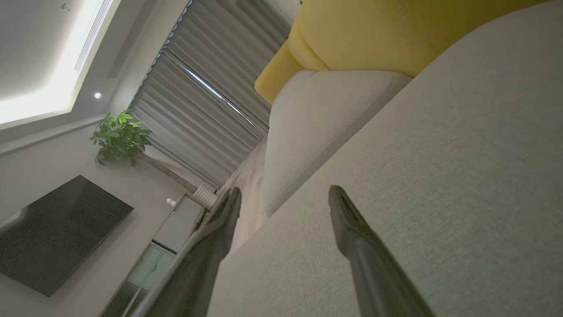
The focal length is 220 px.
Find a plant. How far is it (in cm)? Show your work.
Position in the image: (118, 137)
Edge pixels: (100, 164), (135, 119)
Size in the image = sqrt((135 - 100)^2 + (164 - 119)^2) = 57 px
Real size ≈ 78.5 cm
Depth = focal length * real size / size in the image = 220 * 78.5 / 57 = 303.0 cm
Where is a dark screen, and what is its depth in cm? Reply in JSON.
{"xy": [56, 233], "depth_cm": 190.9}
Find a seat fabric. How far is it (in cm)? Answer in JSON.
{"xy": [440, 176], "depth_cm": 20.5}
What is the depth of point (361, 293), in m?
0.069
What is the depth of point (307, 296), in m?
0.240
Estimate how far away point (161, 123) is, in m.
3.684
